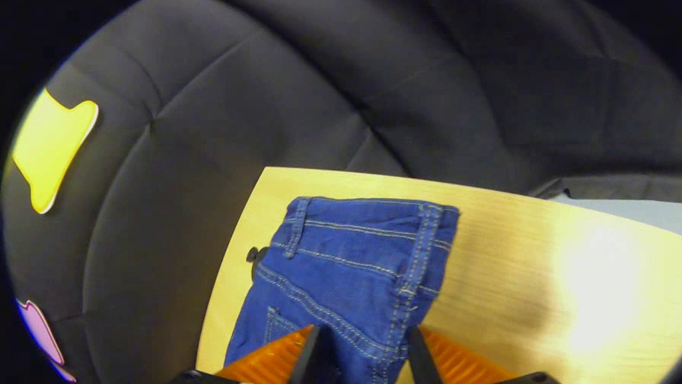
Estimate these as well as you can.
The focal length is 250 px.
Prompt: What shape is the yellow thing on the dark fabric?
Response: It is an irregular, curvy shape with rounded corners, a bit like part of a cartoon bone or star.

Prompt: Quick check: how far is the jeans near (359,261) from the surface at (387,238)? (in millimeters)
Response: about 25 millimeters

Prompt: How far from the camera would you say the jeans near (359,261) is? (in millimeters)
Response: about 152 millimeters

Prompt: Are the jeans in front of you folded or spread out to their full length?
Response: They look folded.

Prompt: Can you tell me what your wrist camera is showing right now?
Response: I see a pair of blue denim jeans on a pale wooden surface, with my orange and black gripper fingers at the bottom edge and dark fabric with yellow and pink shapes on it behind.

